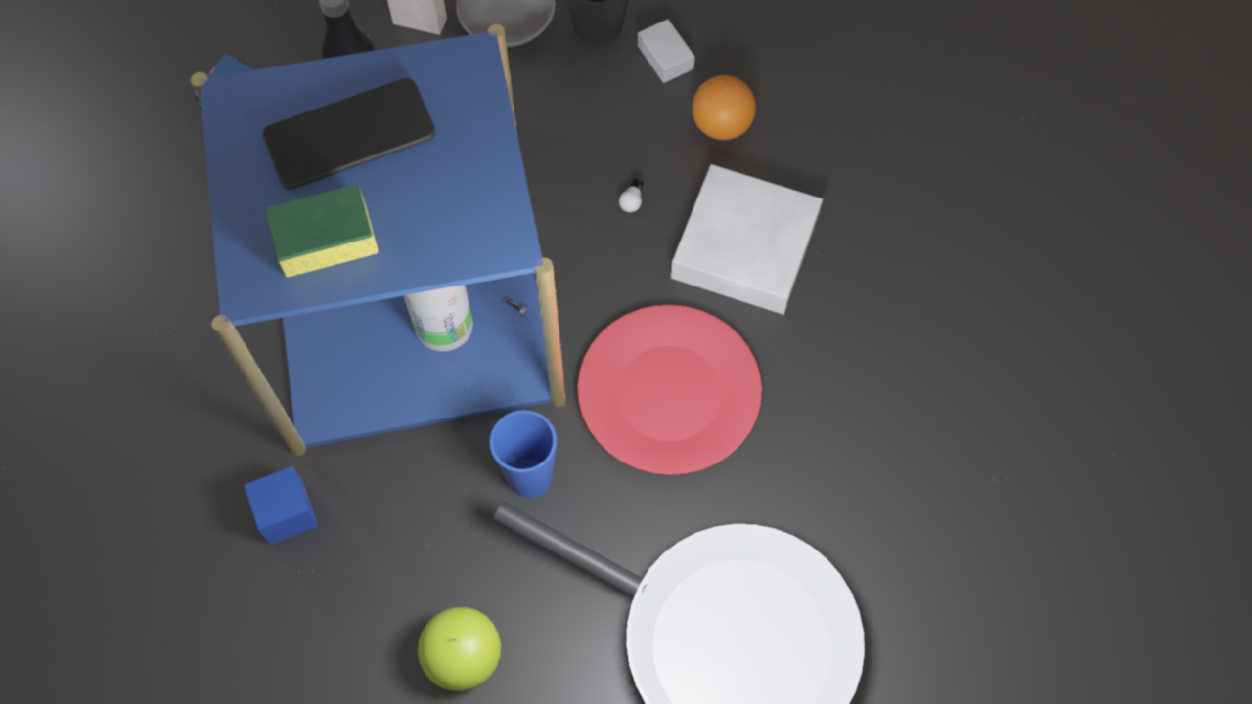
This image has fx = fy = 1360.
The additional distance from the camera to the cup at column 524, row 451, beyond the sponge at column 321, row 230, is 27 cm.
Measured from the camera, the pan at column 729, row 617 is 143 cm away.
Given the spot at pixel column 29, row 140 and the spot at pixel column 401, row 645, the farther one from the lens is the spot at pixel column 29, row 140.
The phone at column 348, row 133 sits 130 cm from the camera.
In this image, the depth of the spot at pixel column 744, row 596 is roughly 144 cm.
